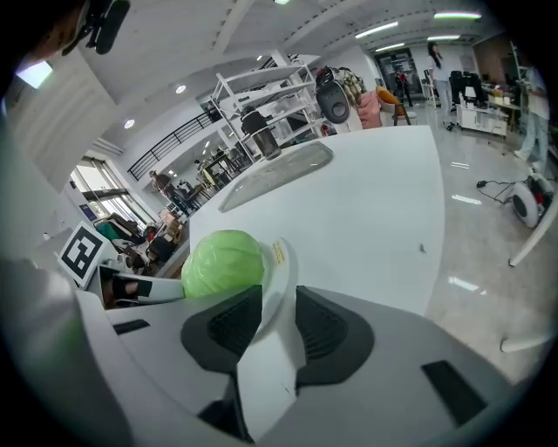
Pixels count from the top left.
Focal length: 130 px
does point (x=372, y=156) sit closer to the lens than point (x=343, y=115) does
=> Yes.
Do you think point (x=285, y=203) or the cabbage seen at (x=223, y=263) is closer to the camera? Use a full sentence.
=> Of point (x=285, y=203) and the cabbage seen at (x=223, y=263), the shallower in depth is the cabbage seen at (x=223, y=263).
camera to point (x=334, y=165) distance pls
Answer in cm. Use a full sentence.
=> From the lens, point (x=334, y=165) is about 24.9 cm away.
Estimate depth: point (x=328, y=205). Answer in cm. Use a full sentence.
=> The depth of point (x=328, y=205) is 17.4 cm.
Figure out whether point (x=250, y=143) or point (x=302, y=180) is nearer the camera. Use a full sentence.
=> Point (x=302, y=180) and point (x=250, y=143) differ in depth, and the closer of them is point (x=302, y=180).
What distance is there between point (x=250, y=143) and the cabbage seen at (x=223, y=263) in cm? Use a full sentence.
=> In the real scene, point (x=250, y=143) and the cabbage seen at (x=223, y=263) are separated by 241.1 cm, point to point.
